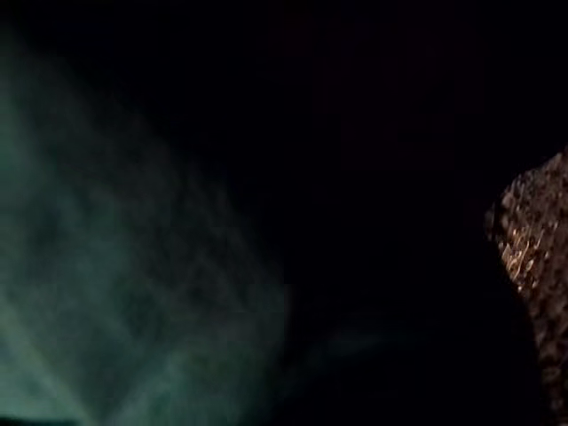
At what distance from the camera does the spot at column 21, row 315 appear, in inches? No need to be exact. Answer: 3 inches
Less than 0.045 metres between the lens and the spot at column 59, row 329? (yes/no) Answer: no
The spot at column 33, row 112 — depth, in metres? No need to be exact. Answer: 0.06 metres
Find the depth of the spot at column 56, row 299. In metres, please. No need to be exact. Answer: 0.08 metres
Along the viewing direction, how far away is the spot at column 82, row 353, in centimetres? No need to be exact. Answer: 8 centimetres
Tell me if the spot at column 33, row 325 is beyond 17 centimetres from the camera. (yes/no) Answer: no
